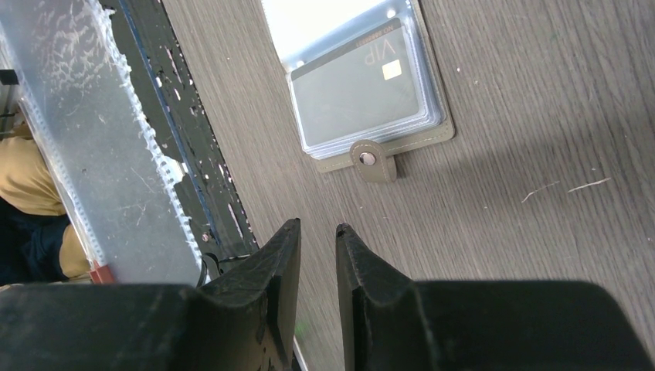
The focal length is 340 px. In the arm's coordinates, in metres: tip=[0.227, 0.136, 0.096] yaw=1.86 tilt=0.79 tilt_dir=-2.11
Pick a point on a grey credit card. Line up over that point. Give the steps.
Grey credit card: pixel (353, 85)
Going straight down, the gripper lands at: (393, 183)
Offset right in the picture ≈ -0.026 m
Offset up in the picture ≈ 0.060 m
Picture right, in the arm's axes = (cos(yaw), sin(yaw)) = (cos(1.86), sin(1.86)) = (-0.285, 0.958)
Picture up, in the arm's axes = (-sin(yaw), cos(yaw)) = (-0.958, -0.285)
Move = offset right * picture right + offset up * picture up = -0.026 * (-0.285, 0.958) + 0.060 * (-0.958, -0.285) = (-0.050, -0.042) m
Target = tip + move = (0.227, 0.136) + (-0.050, -0.042) = (0.177, 0.094) m
Distance to move = sqrt((-0.050)^2 + (-0.042)^2) = 0.065 m
Lined up before the move (within 0.02 m)? 0.065 >= 0.02, so no
